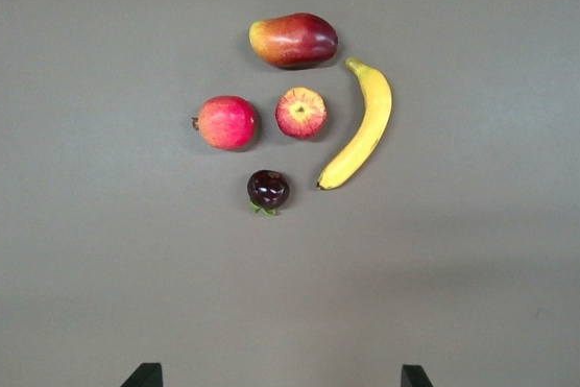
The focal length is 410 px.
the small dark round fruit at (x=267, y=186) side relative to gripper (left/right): left
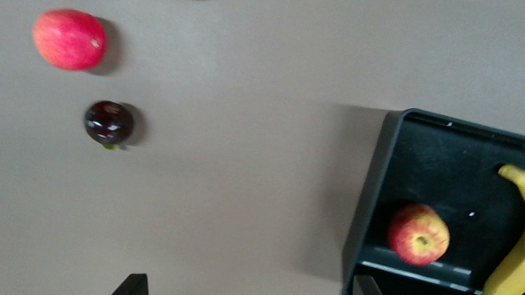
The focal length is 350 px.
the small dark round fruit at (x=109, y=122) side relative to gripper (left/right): left
